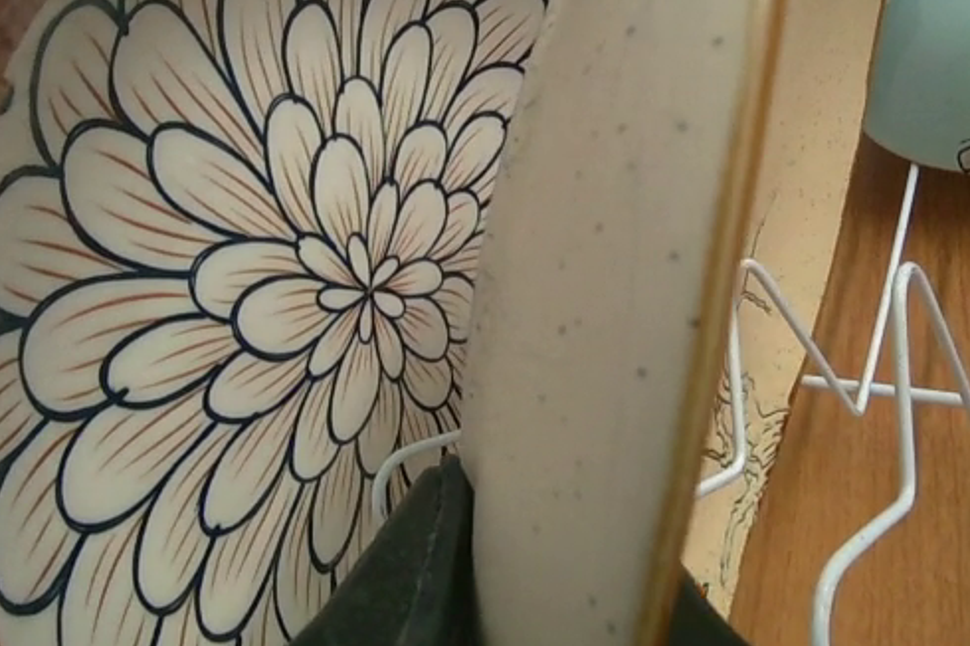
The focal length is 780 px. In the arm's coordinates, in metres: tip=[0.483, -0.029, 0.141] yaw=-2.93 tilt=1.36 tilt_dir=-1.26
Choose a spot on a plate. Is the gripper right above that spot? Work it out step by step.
Plate: at (191, 183)
Going straight down, the gripper lands at: (515, 519)
Offset right in the image ≈ -0.048 m
Offset up in the image ≈ 0.058 m
Image right, in the arm's axes = (cos(yaw), sin(yaw)) = (cos(-2.93), sin(-2.93)) = (-0.978, -0.210)
Image up, in the arm's axes = (-sin(yaw), cos(yaw)) = (0.210, -0.978)
Move = offset right × image right + offset up × image up = -0.048 × (-0.978, -0.210) + 0.058 × (0.210, -0.978) = (0.059, -0.047) m
Target = tip + move = (0.483, -0.029) + (0.059, -0.047) = (0.542, -0.076) m
Length of the move = √(0.059² + (-0.047)²) = 0.075 m
Lined up (within 0.02 m)? 0.075 ≥ 0.02, so no
